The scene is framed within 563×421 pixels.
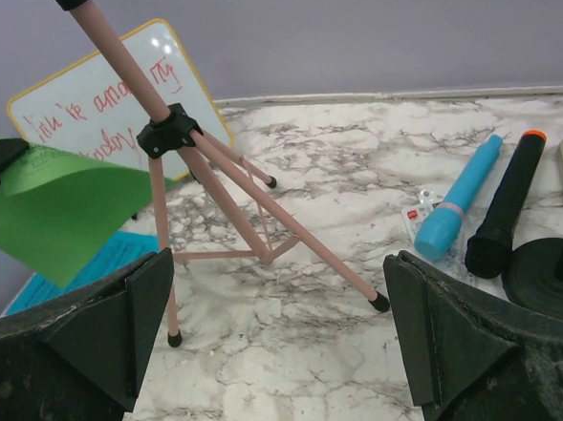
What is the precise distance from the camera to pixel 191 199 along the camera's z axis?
0.734 metres

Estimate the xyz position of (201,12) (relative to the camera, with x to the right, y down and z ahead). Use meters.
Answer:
(-0.163, -0.403, 0.764)

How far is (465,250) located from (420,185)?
130mm

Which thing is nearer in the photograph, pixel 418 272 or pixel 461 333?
pixel 461 333

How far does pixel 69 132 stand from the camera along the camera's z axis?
725 millimetres

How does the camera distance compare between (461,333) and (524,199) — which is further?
(524,199)

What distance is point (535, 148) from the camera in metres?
0.499

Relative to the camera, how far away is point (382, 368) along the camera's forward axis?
1.390 feet

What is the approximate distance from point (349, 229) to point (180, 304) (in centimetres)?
28.6

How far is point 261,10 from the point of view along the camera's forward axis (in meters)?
0.704

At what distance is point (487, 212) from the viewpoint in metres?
0.463

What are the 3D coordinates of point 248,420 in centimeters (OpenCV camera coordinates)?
(-3.9, 24.9, 44.2)

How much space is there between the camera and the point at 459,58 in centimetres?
62.8

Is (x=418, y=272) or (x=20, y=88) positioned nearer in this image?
(x=418, y=272)

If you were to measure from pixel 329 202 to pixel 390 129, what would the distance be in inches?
7.31

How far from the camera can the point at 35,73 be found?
2.563 feet

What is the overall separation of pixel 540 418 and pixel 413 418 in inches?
15.01
